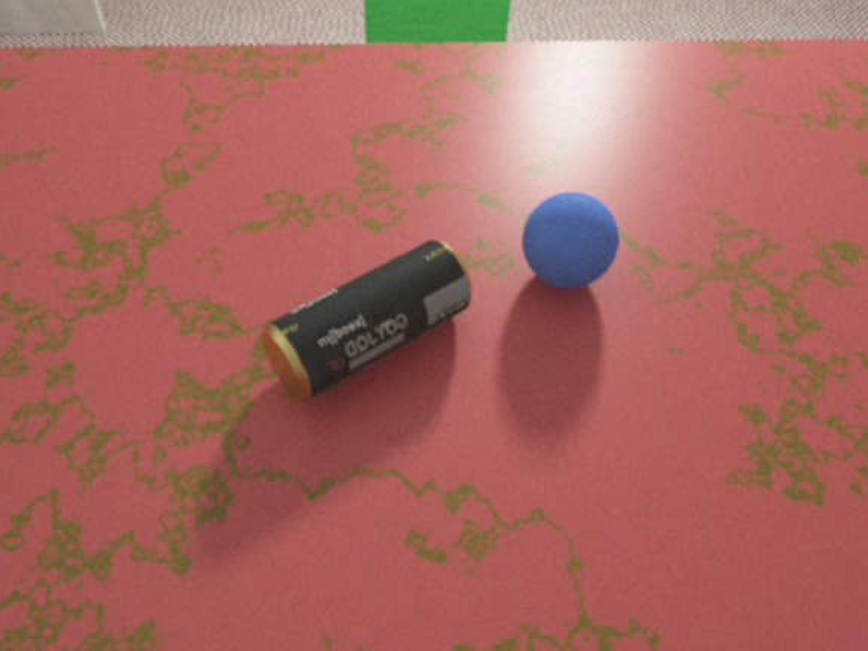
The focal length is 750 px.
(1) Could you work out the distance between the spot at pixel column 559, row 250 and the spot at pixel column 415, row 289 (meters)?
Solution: 0.102
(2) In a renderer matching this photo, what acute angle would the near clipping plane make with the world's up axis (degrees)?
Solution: 48
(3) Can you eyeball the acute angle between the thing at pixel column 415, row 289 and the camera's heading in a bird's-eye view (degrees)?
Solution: 49
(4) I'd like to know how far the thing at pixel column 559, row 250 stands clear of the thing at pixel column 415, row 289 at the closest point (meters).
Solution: 0.050
